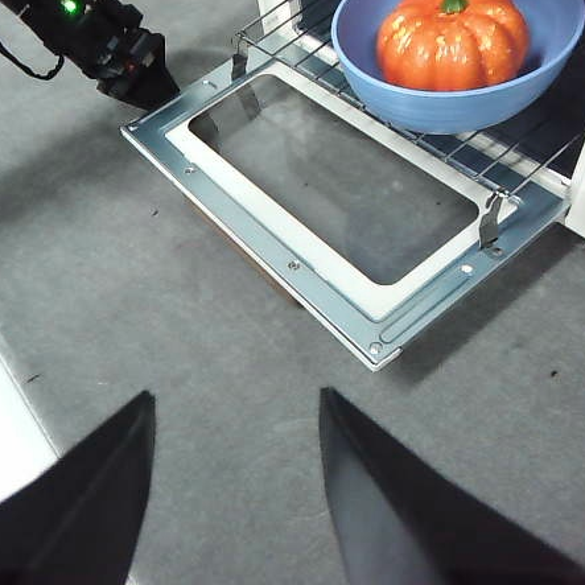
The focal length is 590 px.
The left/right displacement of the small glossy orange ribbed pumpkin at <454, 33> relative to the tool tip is 118mm to the right.
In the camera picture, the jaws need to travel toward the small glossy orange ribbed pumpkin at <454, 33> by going up.
